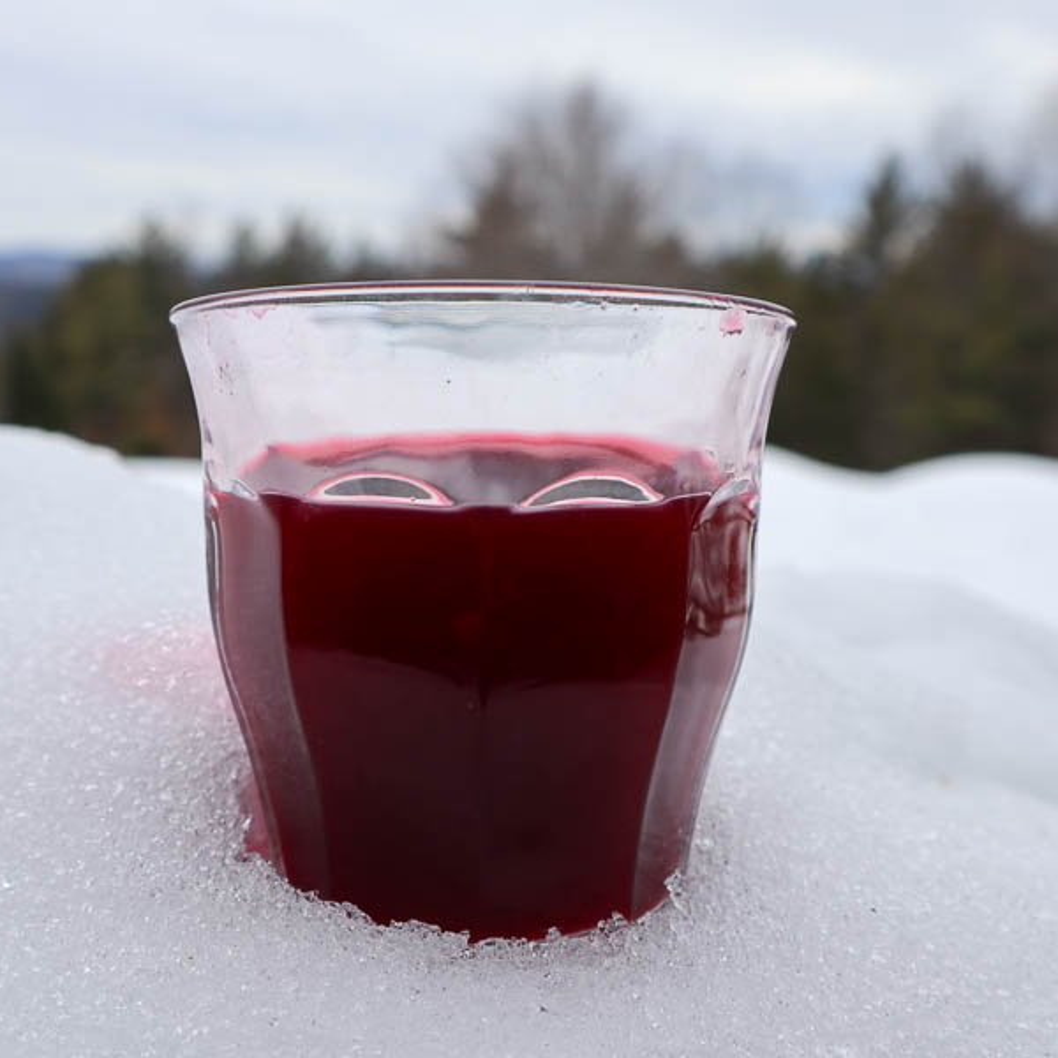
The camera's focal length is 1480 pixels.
Operator: Set the gripper width for the clear glass tumbler: how wide is it?
A: 18 cm
B: 3 cm
C: 5 cm
D: 9 cm
Robot: D: 9 cm
Operator: Give me a length estimate for the glass rim.
A: 12 cm
B: 8 cm
C: 6 cm
Robot: B: 8 cm
Operator: distance the glass rim at (475, 295) and the clear glass tumbler at (478, 579)
Roughly is fine.
Robot: 4 cm
